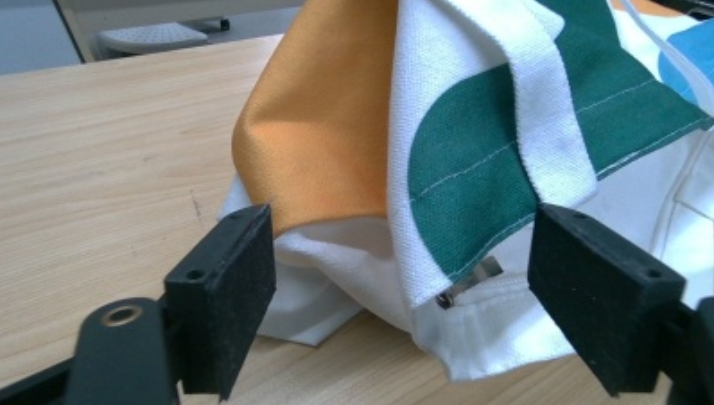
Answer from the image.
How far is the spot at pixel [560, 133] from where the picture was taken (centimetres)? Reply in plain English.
The distance between the lens and the spot at pixel [560, 133] is 12.3 centimetres.
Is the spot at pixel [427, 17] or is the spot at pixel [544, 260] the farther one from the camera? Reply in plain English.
In this photo, of the spot at pixel [427, 17] and the spot at pixel [544, 260], the more distant one is the spot at pixel [427, 17].
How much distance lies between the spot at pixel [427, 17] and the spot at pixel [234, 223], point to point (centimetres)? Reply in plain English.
Measured point to point, the spot at pixel [427, 17] and the spot at pixel [234, 223] are 8.6 centimetres apart.
